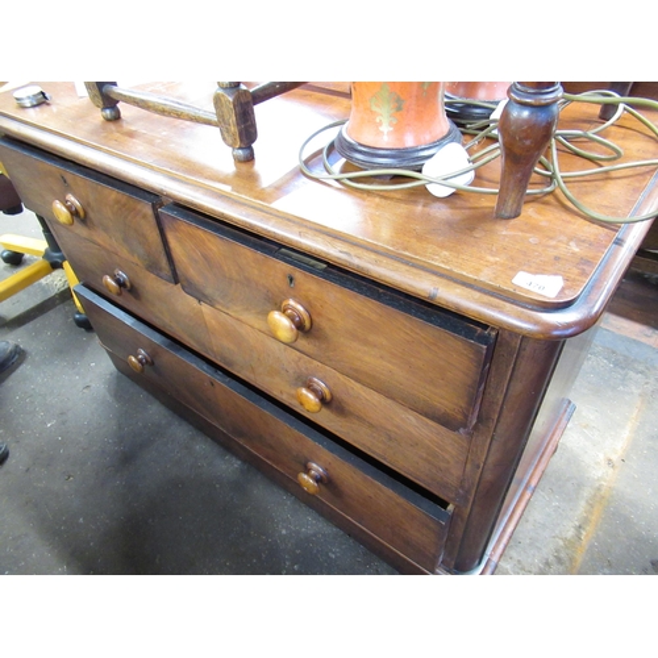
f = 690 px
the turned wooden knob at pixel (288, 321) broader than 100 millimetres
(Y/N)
N.
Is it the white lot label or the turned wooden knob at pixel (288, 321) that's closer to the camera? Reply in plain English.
The white lot label.
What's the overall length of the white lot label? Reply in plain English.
close to 52 millimetres
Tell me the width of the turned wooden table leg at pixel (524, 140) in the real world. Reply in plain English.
Roughly 48 millimetres.
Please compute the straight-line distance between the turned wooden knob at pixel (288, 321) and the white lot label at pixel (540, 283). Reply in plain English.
My estimate is 304 millimetres.
